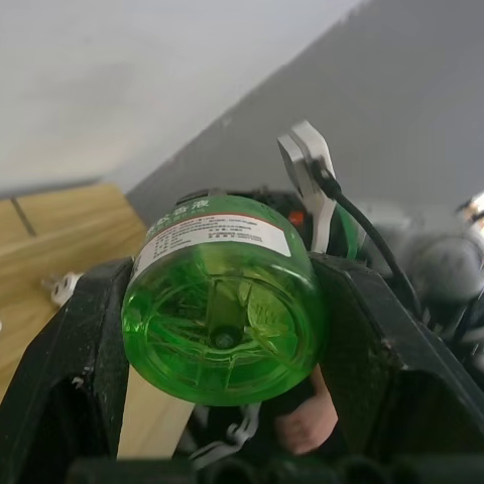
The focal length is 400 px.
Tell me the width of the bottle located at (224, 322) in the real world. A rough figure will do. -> about 4 centimeters
